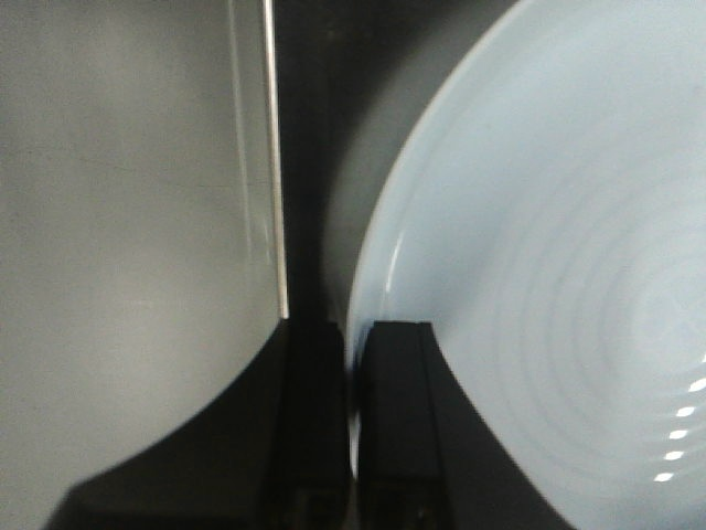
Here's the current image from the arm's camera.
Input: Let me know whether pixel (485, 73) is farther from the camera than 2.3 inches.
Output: Yes
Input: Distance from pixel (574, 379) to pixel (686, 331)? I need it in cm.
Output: 3.3 centimeters
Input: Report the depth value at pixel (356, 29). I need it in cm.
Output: 11.5 centimeters
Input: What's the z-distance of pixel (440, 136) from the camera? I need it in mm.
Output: 119 millimeters
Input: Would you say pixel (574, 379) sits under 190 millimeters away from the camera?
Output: Yes
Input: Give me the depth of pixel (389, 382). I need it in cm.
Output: 9.2 centimeters
